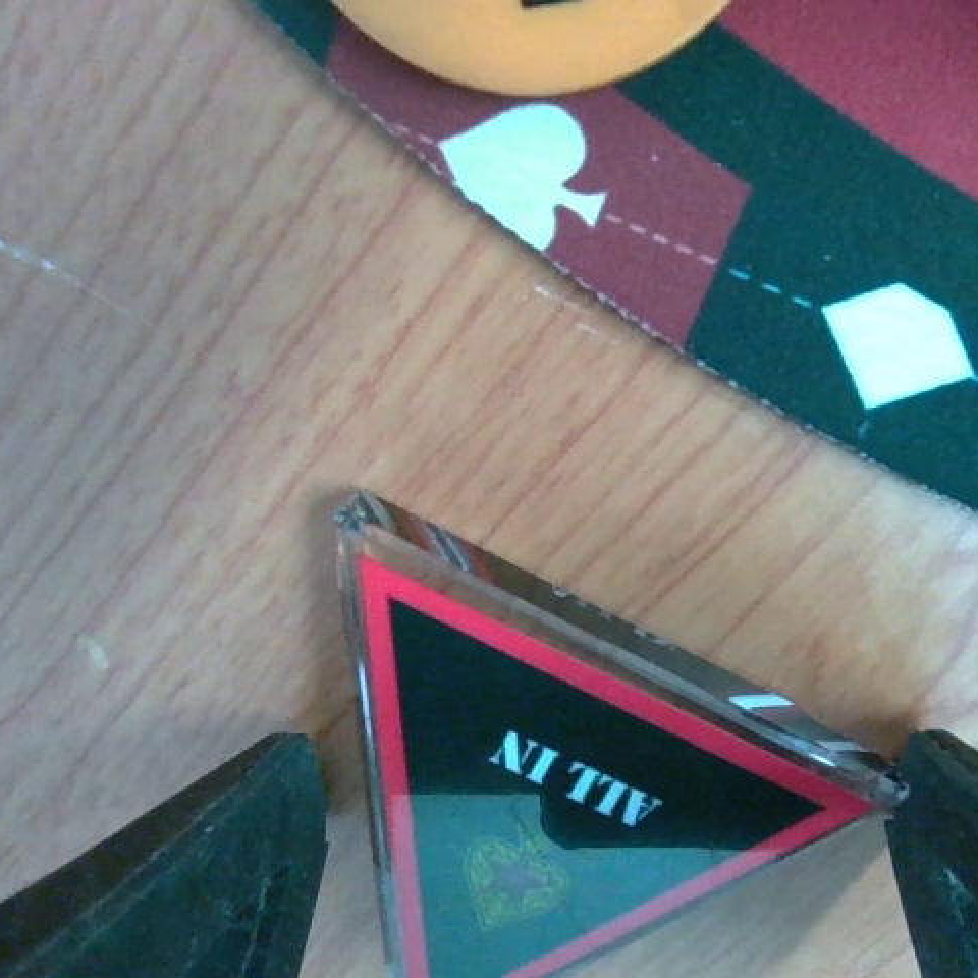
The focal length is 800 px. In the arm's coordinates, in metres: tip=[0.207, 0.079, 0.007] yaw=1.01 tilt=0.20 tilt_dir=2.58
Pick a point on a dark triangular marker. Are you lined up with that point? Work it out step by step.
Dark triangular marker: at (573, 789)
Spot straight below the gripper: (604, 783)
Gap right in the image ≈ -0.004 m
Gap up in the image ≈ 0.004 m
Image right, in the arm's axes = (cos(yaw), sin(yaw)) = (cos(1.01), sin(1.01)) = (0.532, 0.847)
Image up, in the arm's axes = (-sin(yaw), cos(yaw)) = (-0.847, 0.532)
Move = gap right * image right + gap up * image up = -0.004 * (0.532, 0.847) + 0.004 * (-0.847, 0.532) = (-0.006, -0.001) m
Target = tip + move = (0.207, 0.079) + (-0.006, -0.001) = (0.201, 0.078) m
Length of the move = sqrt((-0.006)^2 + (-0.001)^2) = 0.006 m
Lined up (within 0.02 m)? 0.006 < 0.02, so yes
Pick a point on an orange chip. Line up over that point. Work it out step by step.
Orange chip: at (498, 45)
Spot straight below the gripper: (604, 783)
Gap right in the image ≈ -0.008 m
Gap up in the image ≈ 0.079 m
Image right, in the arm's axes = (cos(yaw), sin(yaw)) = (cos(1.01), sin(1.01)) = (0.532, 0.847)
Image up, in the arm's axes = (-sin(yaw), cos(yaw)) = (-0.847, 0.532)
Move = gap right * image right + gap up * image up = -0.008 * (0.532, 0.847) + 0.079 * (-0.847, 0.532) = (-0.071, 0.035) m
Target = tip + move = (0.207, 0.079) + (-0.071, 0.035) = (0.136, 0.114) m
Length of the move = sqrt((-0.071)^2 + 0.035^2) = 0.079 m
Lined up before the move (within 0.02 m)? 0.079 >= 0.02, so no
